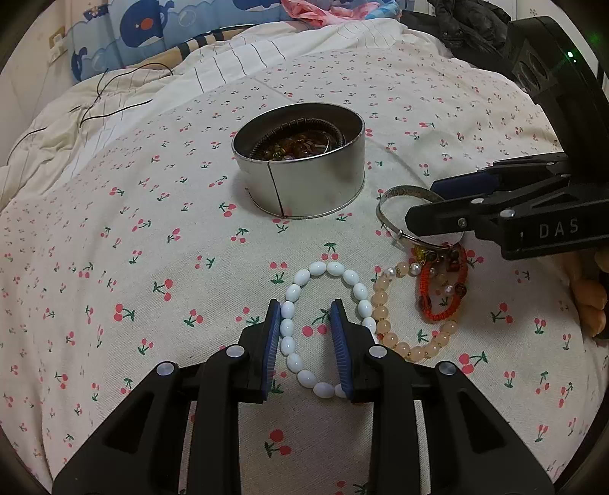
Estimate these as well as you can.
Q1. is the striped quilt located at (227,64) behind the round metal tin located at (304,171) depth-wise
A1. yep

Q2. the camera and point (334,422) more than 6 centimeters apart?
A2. yep

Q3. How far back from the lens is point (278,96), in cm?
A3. 28.7 centimeters

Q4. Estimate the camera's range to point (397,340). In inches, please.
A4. 4.3 inches

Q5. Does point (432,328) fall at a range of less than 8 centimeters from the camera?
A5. nope

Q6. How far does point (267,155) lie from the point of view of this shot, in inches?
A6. 7.3 inches

